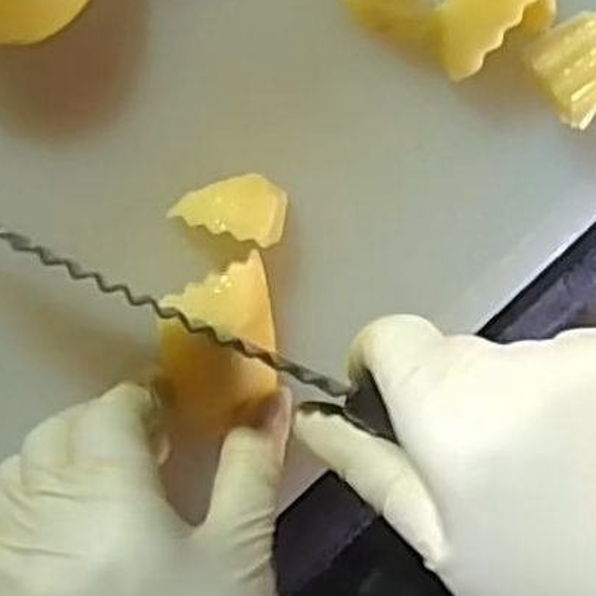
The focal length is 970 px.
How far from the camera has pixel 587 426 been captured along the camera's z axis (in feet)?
0.748

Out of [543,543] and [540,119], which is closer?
[543,543]

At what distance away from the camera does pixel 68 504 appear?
0.265 meters

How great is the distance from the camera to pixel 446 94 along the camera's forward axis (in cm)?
32.5

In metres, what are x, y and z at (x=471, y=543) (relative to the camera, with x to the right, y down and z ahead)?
(0.040, 0.057, 0.231)

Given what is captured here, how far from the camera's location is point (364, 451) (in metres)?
0.260

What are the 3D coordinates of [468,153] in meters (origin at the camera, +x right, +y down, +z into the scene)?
(0.057, -0.049, 0.329)

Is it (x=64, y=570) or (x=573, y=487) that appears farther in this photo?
(x=64, y=570)

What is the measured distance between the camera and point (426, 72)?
1.062ft

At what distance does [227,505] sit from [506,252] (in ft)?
0.418

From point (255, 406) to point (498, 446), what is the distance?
99 mm

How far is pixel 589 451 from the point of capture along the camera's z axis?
22.5 cm

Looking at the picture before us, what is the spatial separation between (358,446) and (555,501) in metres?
0.057

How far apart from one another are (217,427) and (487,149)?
0.129 metres

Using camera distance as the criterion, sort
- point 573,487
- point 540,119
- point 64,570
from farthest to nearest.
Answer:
point 540,119 > point 64,570 > point 573,487

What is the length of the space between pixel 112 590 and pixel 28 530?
3.5 centimetres

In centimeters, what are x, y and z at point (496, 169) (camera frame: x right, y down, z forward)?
(6.7, -4.3, 32.9)

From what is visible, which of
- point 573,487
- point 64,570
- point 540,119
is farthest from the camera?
point 540,119

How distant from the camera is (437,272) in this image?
0.333m

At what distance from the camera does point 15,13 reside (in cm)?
27.6

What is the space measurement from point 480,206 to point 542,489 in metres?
0.131

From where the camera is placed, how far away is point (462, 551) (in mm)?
234
